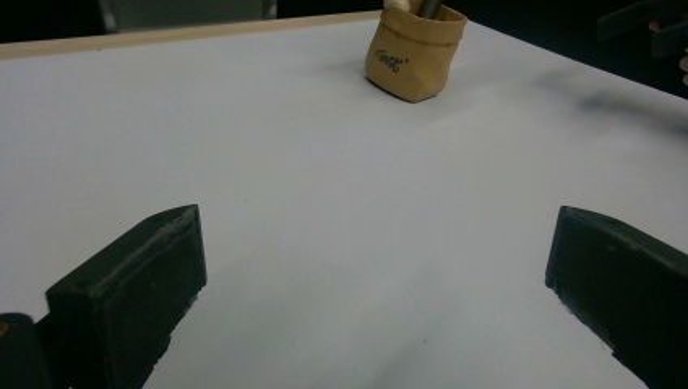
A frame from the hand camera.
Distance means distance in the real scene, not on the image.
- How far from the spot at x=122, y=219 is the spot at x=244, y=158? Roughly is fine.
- 0.08 m
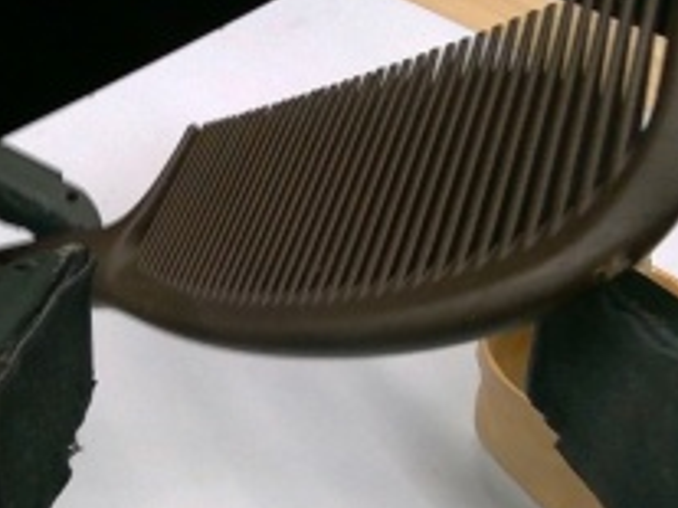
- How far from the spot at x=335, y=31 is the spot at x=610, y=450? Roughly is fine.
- 0.51 m
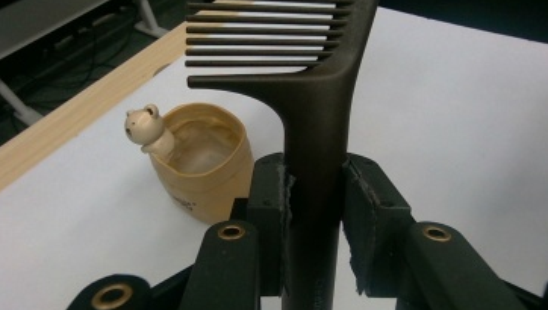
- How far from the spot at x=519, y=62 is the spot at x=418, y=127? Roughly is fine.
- 0.16 m
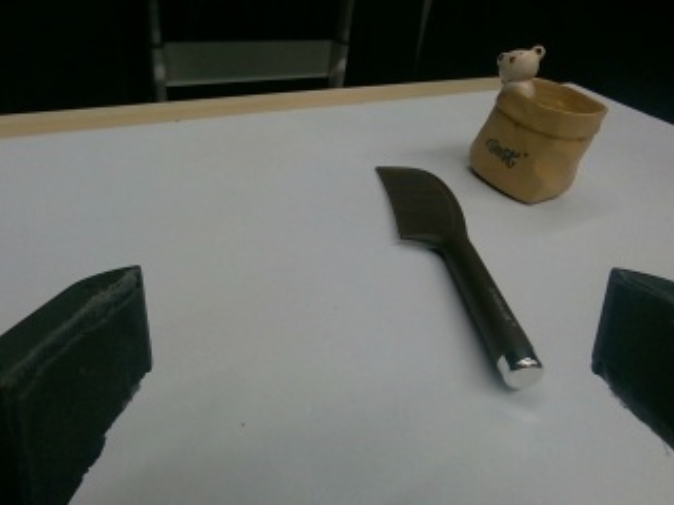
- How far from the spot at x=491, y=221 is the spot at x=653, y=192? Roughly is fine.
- 0.20 m
